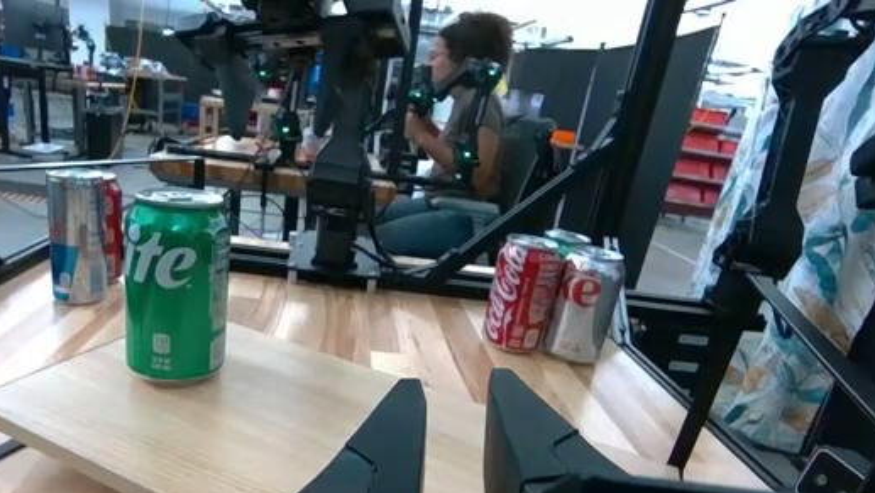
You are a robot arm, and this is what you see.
### To get the silver-and-blue can located at (75, 193) over to the green can located at (176, 231), would it have to move closer to the camera or farther from the camera?
1) farther
2) closer
2

### In the photo, is the green can located at (176, 231) further right or further left than the red Coca-Cola can located at (530, 263)?
1) right
2) left
2

### Would a robot that picked up the green can located at (176, 231) and carried it to the red Coca-Cola can located at (530, 263) need to move it farther from the camera or closer to the camera?
1) closer
2) farther
2

